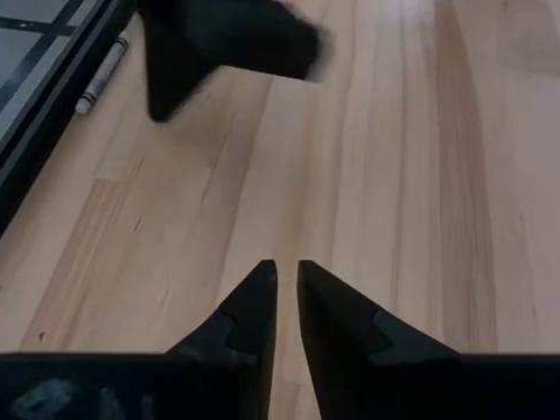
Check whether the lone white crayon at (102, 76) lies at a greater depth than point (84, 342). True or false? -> true
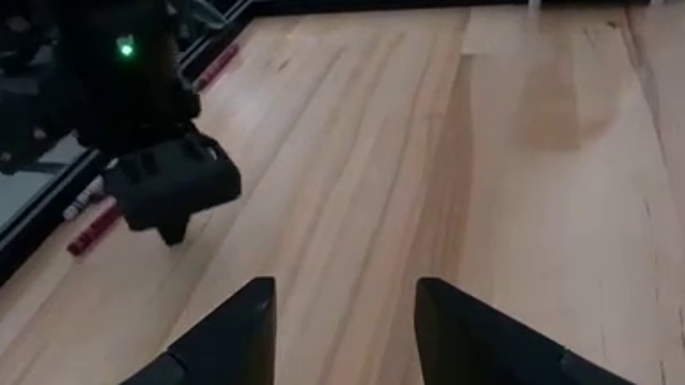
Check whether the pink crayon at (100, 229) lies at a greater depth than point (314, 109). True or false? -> false
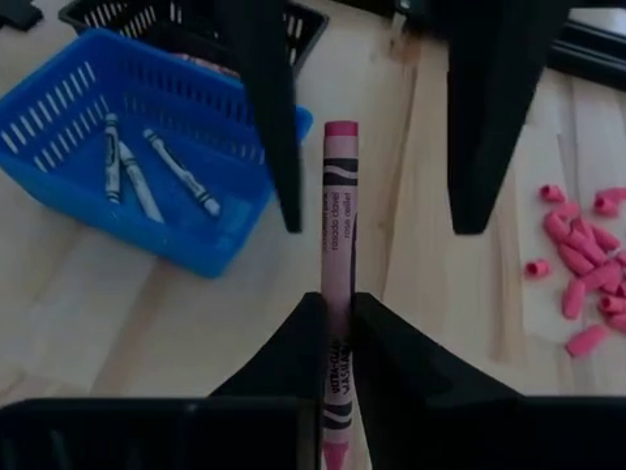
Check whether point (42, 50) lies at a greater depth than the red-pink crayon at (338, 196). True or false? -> true
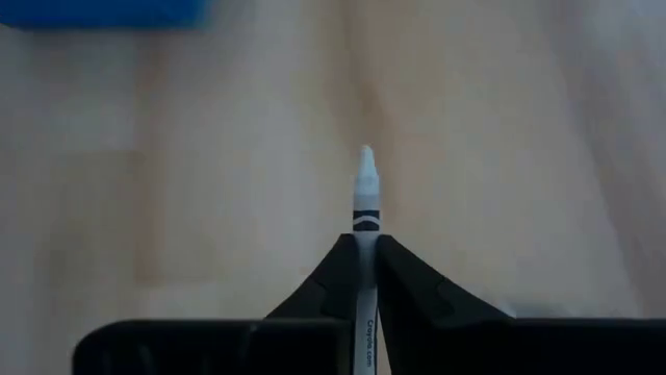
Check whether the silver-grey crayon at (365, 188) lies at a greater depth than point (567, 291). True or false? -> false
